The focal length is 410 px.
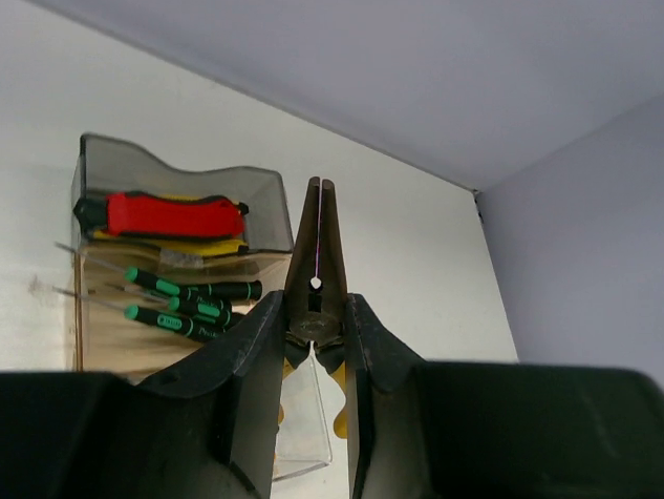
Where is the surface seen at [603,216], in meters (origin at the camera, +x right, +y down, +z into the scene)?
(0.420, -0.050, 0.631)

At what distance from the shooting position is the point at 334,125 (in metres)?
0.578

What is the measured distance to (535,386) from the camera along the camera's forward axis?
33mm

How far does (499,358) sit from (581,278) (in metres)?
0.189

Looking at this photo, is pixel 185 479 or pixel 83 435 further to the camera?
pixel 185 479

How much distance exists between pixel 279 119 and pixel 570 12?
34.9 cm

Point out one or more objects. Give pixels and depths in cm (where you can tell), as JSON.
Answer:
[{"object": "yellow utility knife", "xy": [202, 247], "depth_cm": 33.2}, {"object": "smoky grey bin", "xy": [175, 170], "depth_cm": 32.9}, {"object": "amber bin", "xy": [102, 313]}, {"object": "red-handled cutter", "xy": [165, 215], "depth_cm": 29.5}]

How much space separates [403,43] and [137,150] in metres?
0.327

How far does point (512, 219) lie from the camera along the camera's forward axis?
2.461 feet

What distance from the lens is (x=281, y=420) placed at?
0.349 m

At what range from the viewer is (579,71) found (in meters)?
0.542

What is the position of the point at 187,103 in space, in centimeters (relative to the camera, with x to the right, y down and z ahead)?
(-15.1, -15.2, 42.5)

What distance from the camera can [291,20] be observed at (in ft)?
1.410

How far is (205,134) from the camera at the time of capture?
424mm

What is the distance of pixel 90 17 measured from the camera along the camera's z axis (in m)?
0.401

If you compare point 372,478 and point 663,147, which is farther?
point 663,147

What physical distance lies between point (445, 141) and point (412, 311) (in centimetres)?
29.2

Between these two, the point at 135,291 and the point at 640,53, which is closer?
the point at 135,291
